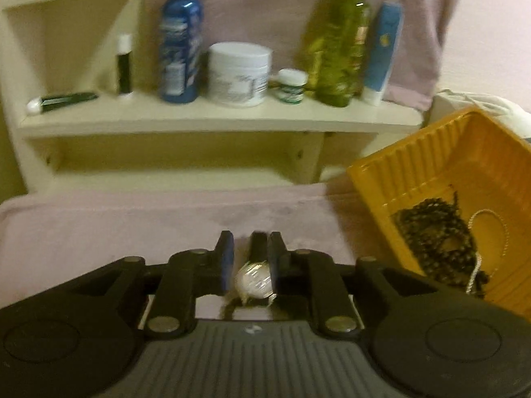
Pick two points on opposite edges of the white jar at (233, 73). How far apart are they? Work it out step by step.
Physical size ~ 5.9 cm
Edges: (209, 72), (268, 76)
Apparent size = sqrt((268 - 209)**2 + (76 - 72)**2) = 59 px
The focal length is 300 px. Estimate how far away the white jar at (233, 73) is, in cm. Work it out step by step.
Distance = focal length * physical size / apparent size = 300 * 5.9 / 59 = 30.0 cm
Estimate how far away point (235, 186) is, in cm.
36.0
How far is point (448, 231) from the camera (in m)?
0.268
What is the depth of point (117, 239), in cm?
25.6
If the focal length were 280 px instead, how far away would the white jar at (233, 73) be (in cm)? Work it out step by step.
Distance = focal length * physical size / apparent size = 280 * 5.9 / 59 = 28.0 cm
